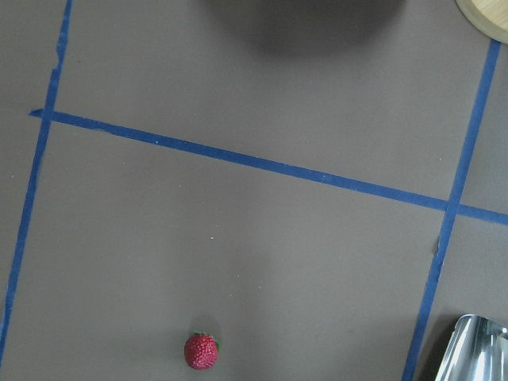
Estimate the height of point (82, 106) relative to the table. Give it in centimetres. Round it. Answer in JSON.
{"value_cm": 0}

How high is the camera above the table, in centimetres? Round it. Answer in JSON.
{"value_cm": 35}

